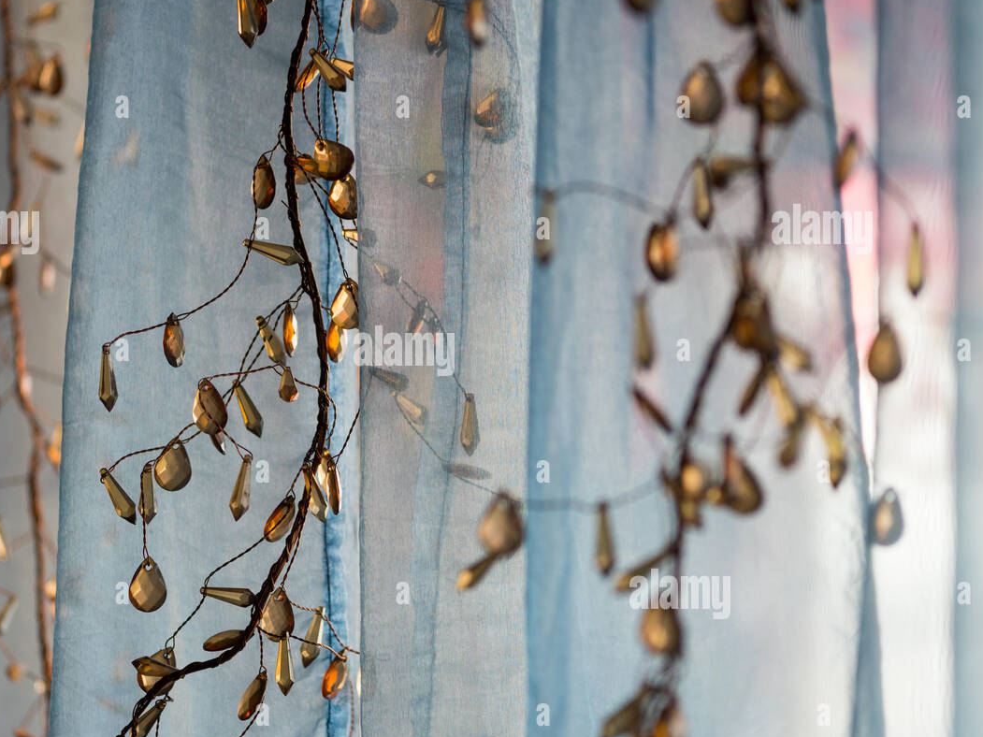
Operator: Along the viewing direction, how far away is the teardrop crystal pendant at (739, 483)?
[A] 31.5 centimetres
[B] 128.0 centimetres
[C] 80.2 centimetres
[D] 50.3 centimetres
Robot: [A] 31.5 centimetres
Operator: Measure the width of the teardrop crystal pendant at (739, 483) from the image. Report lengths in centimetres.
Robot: 1.0 centimetres.
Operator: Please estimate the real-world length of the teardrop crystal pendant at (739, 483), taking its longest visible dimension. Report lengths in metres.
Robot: 0.021 metres.
